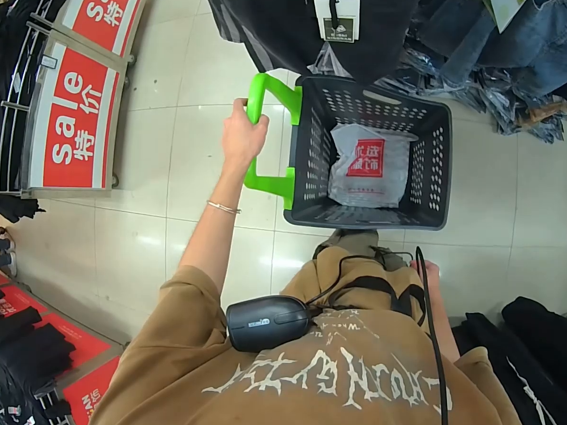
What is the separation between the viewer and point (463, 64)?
505mm

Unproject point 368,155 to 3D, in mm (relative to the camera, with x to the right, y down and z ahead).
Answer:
(326, -216, 1077)

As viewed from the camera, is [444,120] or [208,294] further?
[444,120]

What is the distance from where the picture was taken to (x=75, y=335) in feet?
4.362

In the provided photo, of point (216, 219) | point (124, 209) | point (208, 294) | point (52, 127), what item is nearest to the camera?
point (208, 294)

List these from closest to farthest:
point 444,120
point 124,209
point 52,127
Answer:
point 444,120 < point 52,127 < point 124,209

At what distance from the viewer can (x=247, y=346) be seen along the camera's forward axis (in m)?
0.320

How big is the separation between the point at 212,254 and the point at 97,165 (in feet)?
3.818

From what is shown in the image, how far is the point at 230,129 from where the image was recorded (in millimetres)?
443

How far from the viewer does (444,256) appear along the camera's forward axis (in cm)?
110.3

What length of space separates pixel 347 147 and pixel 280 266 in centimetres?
59.3

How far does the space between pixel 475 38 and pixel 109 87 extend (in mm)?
1477

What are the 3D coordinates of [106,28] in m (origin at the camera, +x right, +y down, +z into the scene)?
(-0.885, -0.876, 1.024)

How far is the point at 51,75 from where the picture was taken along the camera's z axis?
798 millimetres

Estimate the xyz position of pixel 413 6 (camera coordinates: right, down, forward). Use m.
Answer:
(0.210, -0.336, 0.356)

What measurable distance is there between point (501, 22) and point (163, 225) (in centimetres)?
153.8

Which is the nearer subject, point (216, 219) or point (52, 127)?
point (216, 219)

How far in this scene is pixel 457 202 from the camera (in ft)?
3.463

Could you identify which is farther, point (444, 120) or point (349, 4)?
point (444, 120)

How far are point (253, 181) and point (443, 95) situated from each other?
3.074ft

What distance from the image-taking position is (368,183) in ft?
3.616

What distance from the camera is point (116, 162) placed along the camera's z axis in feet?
4.538

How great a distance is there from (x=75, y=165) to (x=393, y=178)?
1352 millimetres
